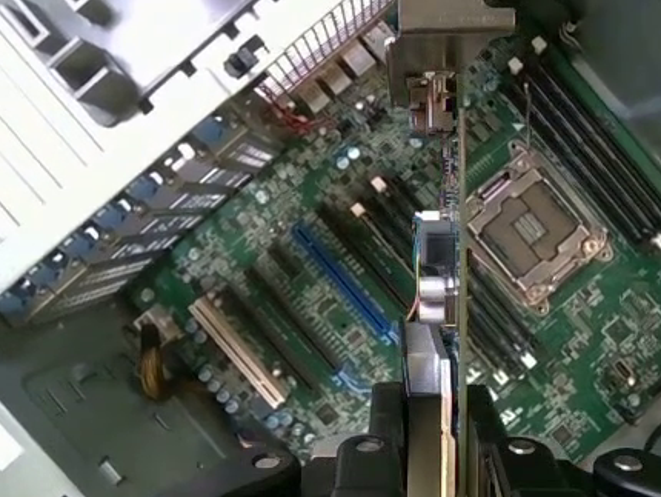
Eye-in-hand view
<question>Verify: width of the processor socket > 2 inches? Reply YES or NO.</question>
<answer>YES</answer>
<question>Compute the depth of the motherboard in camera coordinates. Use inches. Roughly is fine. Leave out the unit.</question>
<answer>16</answer>
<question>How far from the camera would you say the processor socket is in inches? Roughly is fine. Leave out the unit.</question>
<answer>16</answer>
